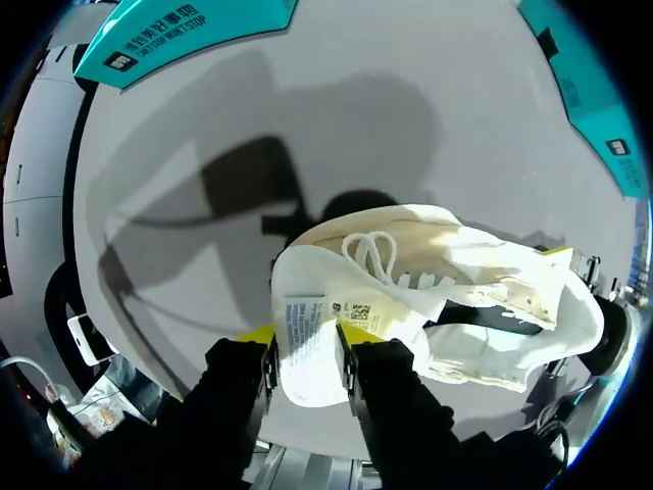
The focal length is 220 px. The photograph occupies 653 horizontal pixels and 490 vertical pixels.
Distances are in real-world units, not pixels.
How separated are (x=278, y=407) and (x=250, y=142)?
33.0 cm

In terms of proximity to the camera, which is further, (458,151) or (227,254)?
(227,254)

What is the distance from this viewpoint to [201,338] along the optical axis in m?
0.235

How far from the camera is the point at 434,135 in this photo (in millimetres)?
152

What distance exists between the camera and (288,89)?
16.7 cm

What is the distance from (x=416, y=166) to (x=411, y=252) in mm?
72

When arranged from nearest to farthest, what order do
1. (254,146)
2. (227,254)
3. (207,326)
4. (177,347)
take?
(254,146) < (227,254) < (207,326) < (177,347)

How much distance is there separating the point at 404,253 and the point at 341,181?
0.078 m

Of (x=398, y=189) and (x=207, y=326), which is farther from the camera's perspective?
(x=207, y=326)

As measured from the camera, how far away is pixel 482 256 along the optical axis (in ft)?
0.484

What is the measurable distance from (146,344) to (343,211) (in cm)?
42.0

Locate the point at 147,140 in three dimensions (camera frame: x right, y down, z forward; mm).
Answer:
(-241, -145, 207)

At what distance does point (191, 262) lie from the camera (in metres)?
0.217

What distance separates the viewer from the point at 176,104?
191mm

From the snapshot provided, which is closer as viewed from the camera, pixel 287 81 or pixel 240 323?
pixel 287 81

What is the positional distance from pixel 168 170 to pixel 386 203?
0.245m

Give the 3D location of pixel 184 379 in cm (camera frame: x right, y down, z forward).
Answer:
(-23.5, 23.9, 26.9)

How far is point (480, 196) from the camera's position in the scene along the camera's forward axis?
152mm

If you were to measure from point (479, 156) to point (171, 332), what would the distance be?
0.435 metres

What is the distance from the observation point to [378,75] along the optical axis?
15.0 cm

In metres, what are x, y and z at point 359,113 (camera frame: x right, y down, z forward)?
(0.036, -0.112, 0.161)

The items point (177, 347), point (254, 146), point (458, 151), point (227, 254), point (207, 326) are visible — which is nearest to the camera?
point (458, 151)

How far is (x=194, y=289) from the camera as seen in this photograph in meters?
0.222
